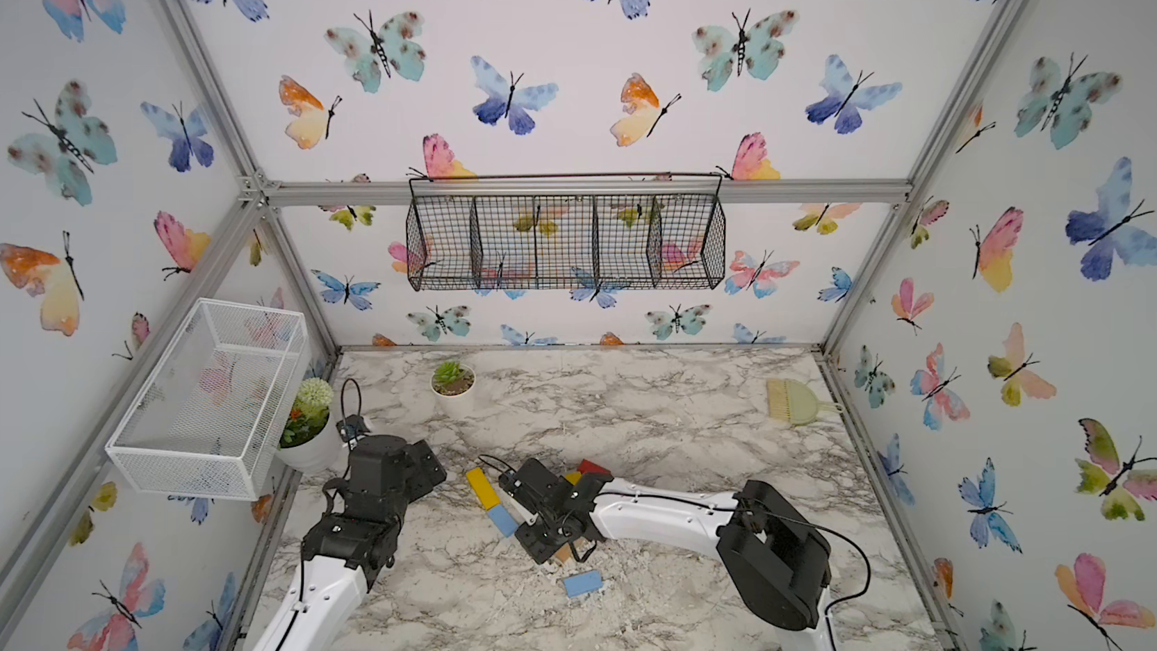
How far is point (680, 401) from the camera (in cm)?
113.8
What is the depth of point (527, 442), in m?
1.07
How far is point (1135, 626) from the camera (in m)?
0.60
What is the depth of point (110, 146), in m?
0.69
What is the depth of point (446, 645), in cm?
82.5
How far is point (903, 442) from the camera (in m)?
1.04
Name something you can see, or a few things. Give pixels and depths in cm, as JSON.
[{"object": "blue block", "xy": [587, 581], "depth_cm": 88.0}, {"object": "small potted succulent", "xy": [452, 383], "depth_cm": 105.6}, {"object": "white pot flowering plant", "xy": [310, 436], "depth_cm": 95.9}]
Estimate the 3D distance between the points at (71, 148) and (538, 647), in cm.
90.8
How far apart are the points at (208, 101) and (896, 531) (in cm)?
137.8
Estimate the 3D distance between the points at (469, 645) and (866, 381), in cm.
97.1
